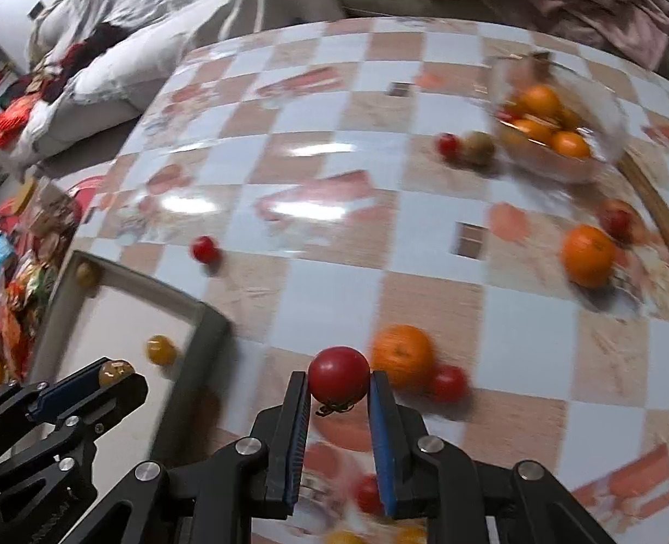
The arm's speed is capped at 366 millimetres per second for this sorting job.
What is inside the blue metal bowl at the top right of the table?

The bowl is clear rather than blue metal, and it holds orange fruit.

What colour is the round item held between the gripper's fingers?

The held item is red.

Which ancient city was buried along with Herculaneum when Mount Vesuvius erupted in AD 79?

Pompeii

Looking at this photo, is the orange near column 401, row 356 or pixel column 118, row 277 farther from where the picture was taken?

Pixel column 118, row 277

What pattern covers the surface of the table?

It has a checked pattern of light and tan squares with printed pictures on some of them.

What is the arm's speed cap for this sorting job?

The arm's speed is capped at 366 millimetres per second.

